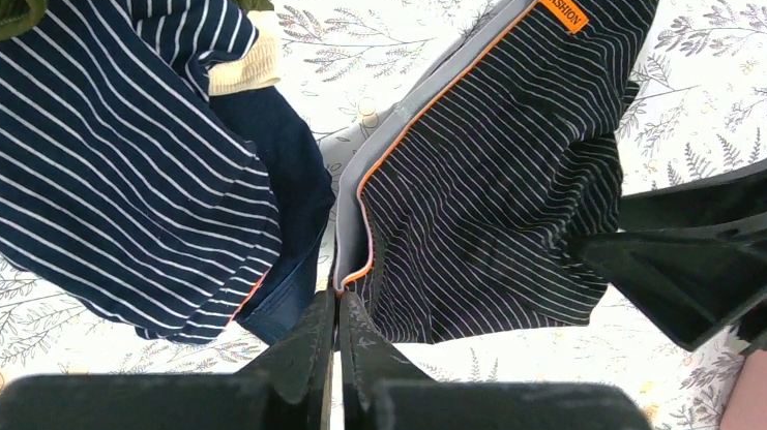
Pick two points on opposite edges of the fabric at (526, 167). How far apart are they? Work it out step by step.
True span ≈ 13.2 cm
Opposite edges: (397, 144), (620, 184)
Span in pixels = √((620 - 397)² + (184 - 144)²) = 227 px
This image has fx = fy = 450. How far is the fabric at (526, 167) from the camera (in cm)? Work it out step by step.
Distance from the camera = focal length · true span / span in pixels = 450 · 13.2 / 227 = 26.2 cm
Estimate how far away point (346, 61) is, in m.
0.239
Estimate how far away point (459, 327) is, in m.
0.253
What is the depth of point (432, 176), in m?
0.257
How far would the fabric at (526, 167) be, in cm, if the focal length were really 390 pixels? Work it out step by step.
Distance from the camera = focal length · true span / span in pixels = 390 · 13.2 / 227 = 22.7 cm
